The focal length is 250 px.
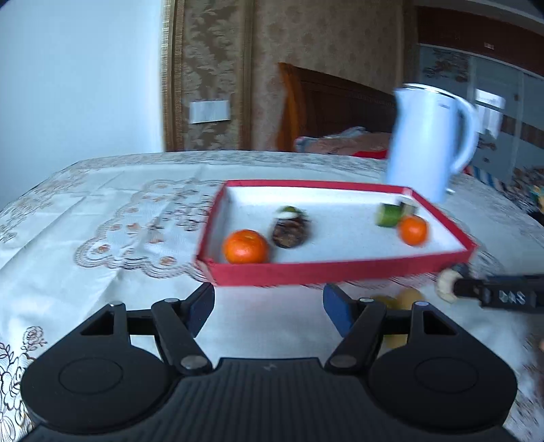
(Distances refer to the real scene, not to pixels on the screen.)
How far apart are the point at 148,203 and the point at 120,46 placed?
784mm

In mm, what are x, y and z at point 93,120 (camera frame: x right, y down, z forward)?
(-673, -406, 745)

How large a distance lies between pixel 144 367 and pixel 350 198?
0.392m

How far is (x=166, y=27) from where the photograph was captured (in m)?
0.676

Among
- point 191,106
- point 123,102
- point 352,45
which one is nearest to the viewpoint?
point 123,102

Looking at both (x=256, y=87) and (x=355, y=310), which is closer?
(x=355, y=310)

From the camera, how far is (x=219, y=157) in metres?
0.634

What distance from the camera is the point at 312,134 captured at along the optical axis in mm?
1331

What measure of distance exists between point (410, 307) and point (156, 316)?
0.196 m

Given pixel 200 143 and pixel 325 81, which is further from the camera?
pixel 325 81

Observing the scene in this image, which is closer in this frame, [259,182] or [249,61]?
[259,182]

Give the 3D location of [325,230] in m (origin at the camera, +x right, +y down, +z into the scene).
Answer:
(0.075, 0.005, 0.329)

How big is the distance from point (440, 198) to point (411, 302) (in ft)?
1.242

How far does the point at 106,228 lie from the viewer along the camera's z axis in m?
0.312

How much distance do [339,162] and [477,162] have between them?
11.068 feet

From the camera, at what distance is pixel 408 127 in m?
0.428

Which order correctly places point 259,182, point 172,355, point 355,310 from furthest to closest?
point 259,182 → point 355,310 → point 172,355

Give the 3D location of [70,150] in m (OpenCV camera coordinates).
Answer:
(-0.779, -0.300, 0.746)

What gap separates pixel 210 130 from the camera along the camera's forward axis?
1025mm

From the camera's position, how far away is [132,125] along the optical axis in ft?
2.725

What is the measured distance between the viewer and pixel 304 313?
209mm

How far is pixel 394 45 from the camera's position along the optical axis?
1.955 m

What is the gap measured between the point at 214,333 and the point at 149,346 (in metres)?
0.053
